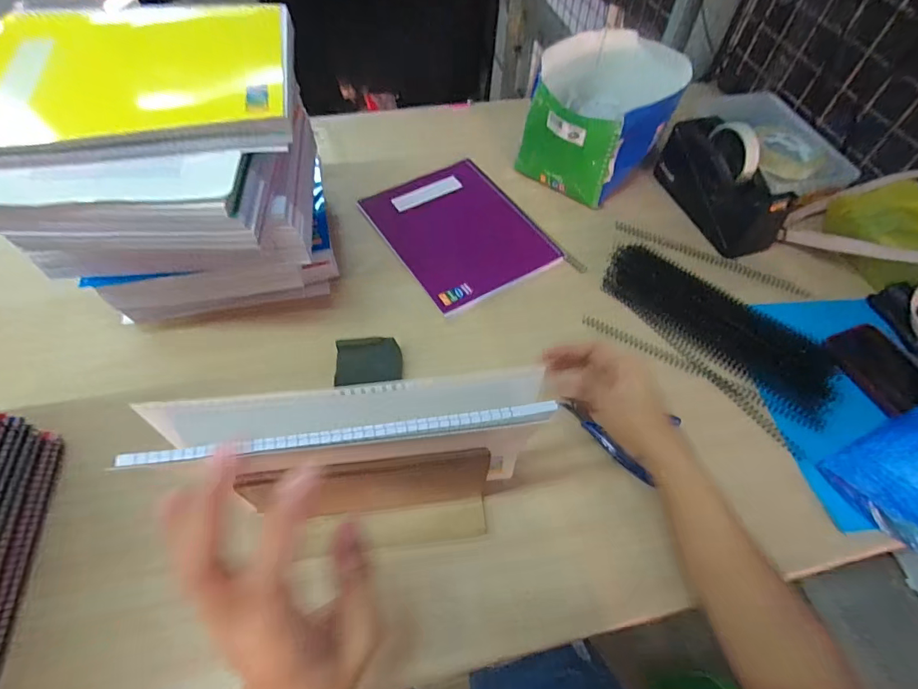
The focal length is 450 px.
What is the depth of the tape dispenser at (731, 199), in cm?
66.8
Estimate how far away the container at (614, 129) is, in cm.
73.2
